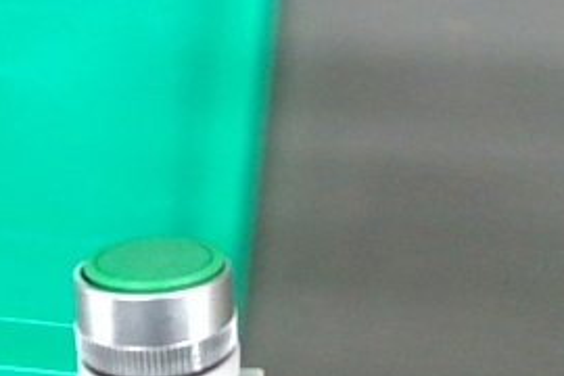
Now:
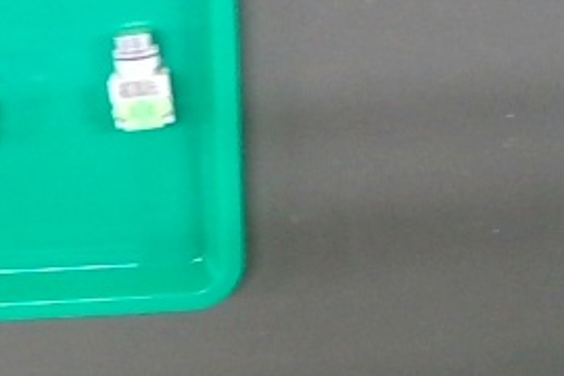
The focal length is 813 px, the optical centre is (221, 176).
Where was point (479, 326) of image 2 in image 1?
out of view
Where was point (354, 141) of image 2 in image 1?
[403, 210]
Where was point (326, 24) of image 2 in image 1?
[393, 50]
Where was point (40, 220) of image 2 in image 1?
out of view
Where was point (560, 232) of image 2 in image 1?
out of view
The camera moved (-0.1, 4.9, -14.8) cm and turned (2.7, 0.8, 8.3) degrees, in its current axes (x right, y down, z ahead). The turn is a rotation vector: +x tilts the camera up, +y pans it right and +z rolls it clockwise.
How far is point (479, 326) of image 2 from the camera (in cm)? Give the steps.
Match in image 1: out of view, so can't triangulate
Depth ~ 61.9 cm
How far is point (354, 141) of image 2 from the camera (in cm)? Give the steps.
Match in image 1: (403, 210)
Lens distortion: small
With the camera's turn undone = (403, 210) rotated by (-2.7, -0.8, -8.3) degrees = (397, 222)
Shift in y = 222 - 141 = 81 px
Pixels from centre = 222 - 176 = 46 px
Depth = (focal length * move down - pixels from centre * move ahead) / shift = (813 * 4.9 - 46 * (-14.8)) / 81 = (3983.7 - (-680.8)) / 81 = 4664.5 / 81 = 57.6 cm
